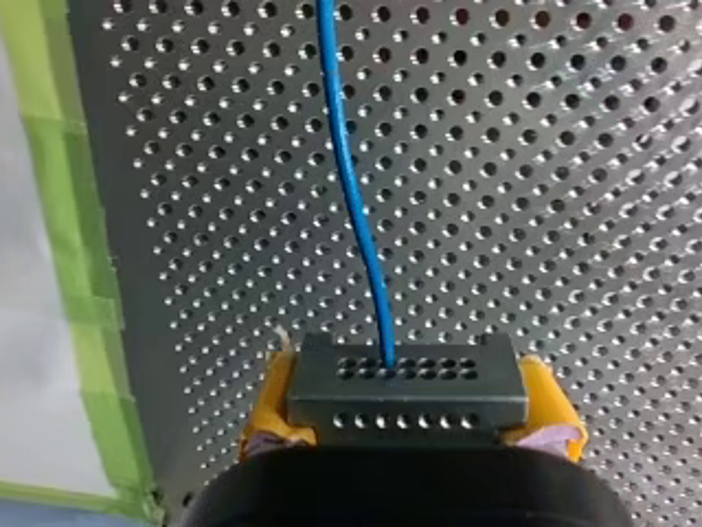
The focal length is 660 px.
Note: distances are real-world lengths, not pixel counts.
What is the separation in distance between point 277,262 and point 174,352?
118mm

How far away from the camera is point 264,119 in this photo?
1.263 ft

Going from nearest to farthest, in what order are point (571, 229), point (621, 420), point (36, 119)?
point (571, 229), point (36, 119), point (621, 420)

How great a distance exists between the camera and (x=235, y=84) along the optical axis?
38.0 centimetres

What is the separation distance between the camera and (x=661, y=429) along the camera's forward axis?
0.442 metres

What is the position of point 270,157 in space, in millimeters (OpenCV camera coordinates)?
(-47, -63, 396)

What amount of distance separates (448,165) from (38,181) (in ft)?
0.853

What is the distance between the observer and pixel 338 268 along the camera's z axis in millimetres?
427

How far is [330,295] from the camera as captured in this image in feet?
1.436

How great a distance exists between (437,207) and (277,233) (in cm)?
10.5

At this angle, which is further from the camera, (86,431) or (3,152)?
(86,431)

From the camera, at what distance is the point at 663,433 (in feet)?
1.453

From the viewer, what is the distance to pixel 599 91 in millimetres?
340

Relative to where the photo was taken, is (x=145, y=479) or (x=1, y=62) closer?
(x=1, y=62)

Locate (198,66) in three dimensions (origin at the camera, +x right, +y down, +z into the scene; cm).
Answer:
(-8.4, -10.9, 37.7)

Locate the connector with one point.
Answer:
(406, 385)

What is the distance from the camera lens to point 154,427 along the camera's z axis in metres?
0.535

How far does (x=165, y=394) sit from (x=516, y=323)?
0.894ft
